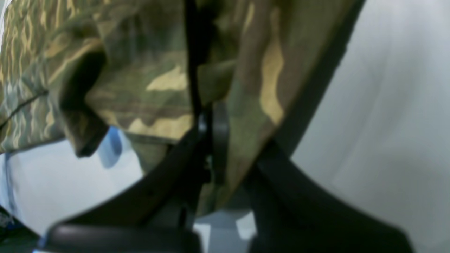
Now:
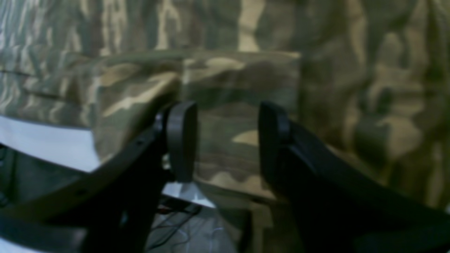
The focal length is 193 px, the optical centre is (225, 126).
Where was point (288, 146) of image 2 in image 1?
on the gripper
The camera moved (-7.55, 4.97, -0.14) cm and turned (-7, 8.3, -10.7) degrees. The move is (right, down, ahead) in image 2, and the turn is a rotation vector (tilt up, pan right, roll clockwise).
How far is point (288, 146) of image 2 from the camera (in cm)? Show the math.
Match in image 1: it moves with the camera, so can't triangulate
Depth by eye ≈ 7.8 cm
